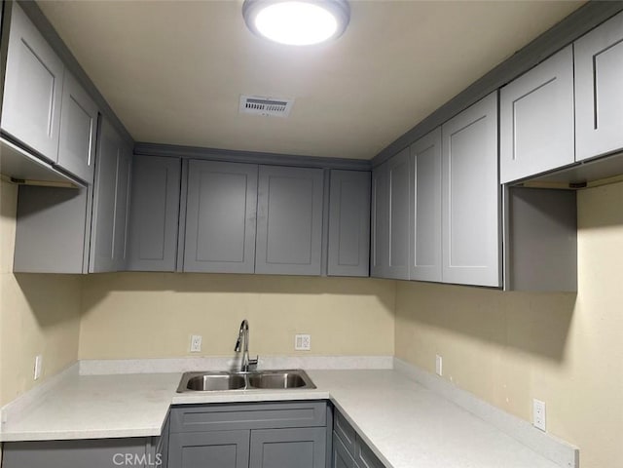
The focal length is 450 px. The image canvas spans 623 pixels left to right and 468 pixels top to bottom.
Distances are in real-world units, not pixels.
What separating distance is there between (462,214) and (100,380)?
228cm

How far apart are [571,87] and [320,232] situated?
1.85 metres

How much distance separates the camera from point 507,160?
1.59 m

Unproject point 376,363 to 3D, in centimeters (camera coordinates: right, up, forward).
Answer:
(47, -93, 325)

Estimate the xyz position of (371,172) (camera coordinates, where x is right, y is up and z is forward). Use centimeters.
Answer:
(41, 42, 305)

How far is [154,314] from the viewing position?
2.98 metres

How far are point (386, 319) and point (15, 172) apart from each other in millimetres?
2478

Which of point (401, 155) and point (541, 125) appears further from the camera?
point (401, 155)

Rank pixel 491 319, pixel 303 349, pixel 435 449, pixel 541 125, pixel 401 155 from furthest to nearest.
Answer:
pixel 303 349 → pixel 401 155 → pixel 491 319 → pixel 435 449 → pixel 541 125

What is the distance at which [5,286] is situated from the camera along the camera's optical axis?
184 centimetres

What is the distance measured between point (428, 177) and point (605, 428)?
1227 millimetres

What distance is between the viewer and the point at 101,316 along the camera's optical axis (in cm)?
291

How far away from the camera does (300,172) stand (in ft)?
9.71

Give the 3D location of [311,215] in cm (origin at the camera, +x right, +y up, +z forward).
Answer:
(0, 12, 297)

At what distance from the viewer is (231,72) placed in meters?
1.75

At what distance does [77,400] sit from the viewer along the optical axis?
7.47 ft

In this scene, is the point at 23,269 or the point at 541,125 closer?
the point at 541,125

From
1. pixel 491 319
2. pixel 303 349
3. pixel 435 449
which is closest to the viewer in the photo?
pixel 435 449

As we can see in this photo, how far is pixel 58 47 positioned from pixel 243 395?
72.5 inches

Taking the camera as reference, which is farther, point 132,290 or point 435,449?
point 132,290

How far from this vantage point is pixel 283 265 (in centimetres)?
291

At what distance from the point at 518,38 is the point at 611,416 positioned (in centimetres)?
125

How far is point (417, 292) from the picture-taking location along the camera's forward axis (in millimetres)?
2971
